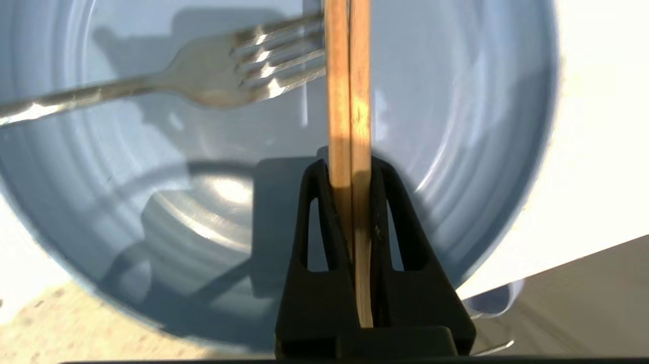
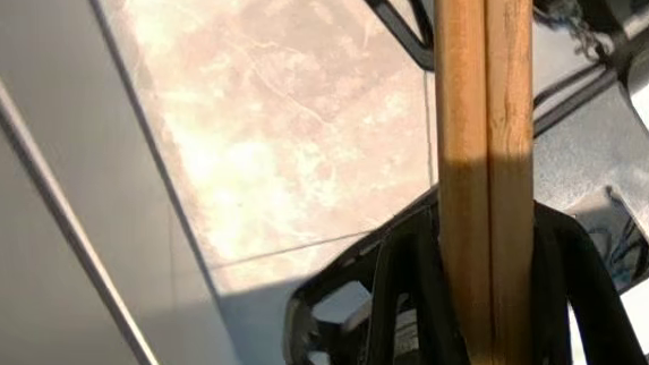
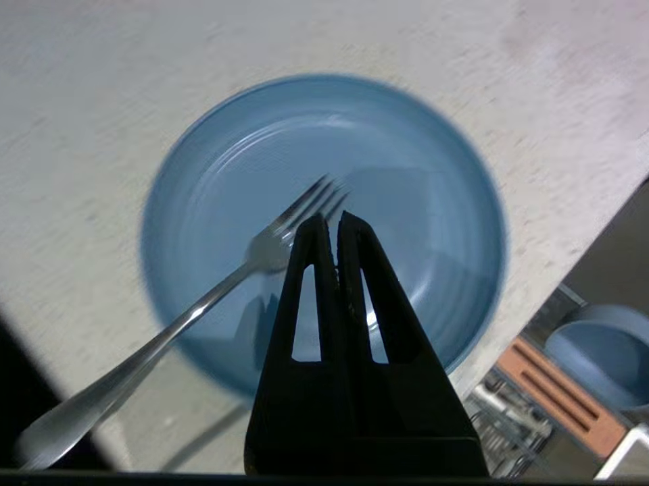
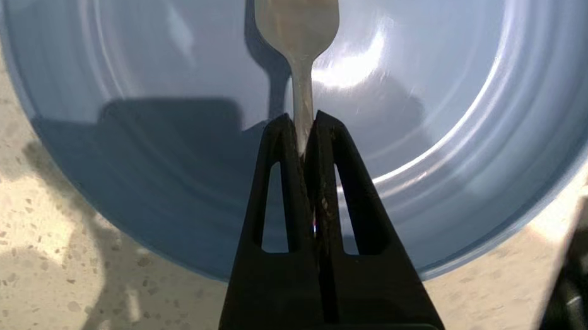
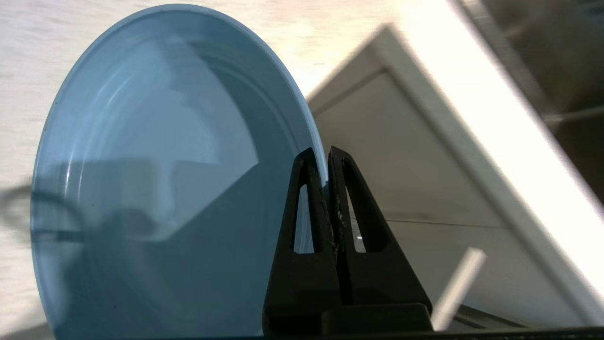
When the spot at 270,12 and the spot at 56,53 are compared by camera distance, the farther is the spot at 270,12.
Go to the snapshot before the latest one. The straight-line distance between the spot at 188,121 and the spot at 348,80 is 6 centimeters.
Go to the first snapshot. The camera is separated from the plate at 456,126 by 15 centimeters.
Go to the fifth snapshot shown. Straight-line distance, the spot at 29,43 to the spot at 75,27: 3 centimeters.
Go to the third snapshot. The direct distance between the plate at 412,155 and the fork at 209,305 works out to 15 centimeters.
